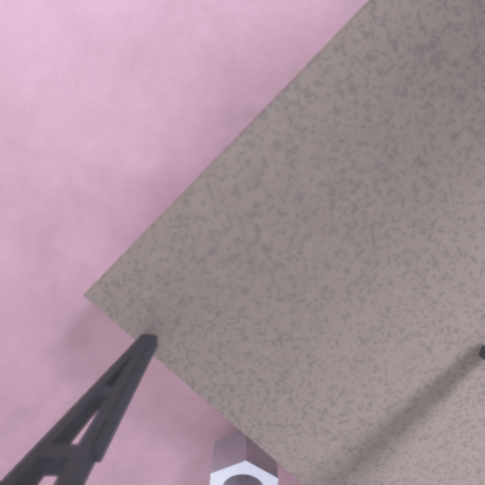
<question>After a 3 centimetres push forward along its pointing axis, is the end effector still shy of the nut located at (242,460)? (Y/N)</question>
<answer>N</answer>
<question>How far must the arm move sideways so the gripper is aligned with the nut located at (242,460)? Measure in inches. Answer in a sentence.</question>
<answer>The left/right gap between the gripper fingers and the nut located at (242,460) measures 1.0 inches to the left.</answer>
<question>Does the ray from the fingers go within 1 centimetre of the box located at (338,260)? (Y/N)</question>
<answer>N</answer>
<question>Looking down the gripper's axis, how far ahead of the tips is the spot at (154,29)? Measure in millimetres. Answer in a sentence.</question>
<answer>The approach-axis offset between the TCP and the spot at (154,29) is 40 millimetres.</answer>
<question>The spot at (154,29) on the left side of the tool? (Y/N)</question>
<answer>Y</answer>
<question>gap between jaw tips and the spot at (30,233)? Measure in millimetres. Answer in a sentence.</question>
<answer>The gap from the gripper tips to the spot at (30,233) is around 129 millimetres.</answer>
